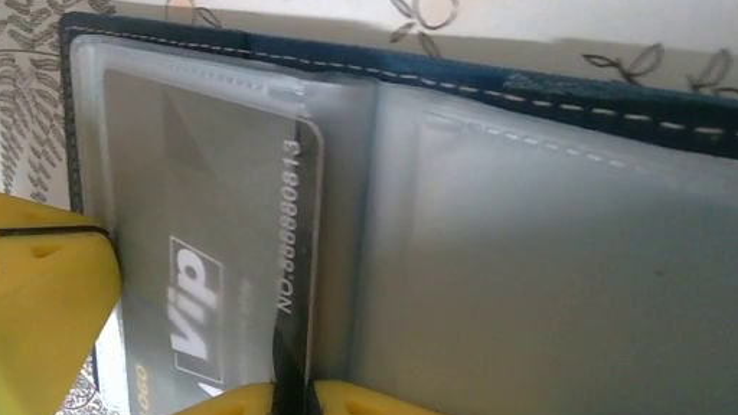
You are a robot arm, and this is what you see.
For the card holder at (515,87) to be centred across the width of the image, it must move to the left.
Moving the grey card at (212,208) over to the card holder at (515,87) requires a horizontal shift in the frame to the right.
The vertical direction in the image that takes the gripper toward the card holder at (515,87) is up.
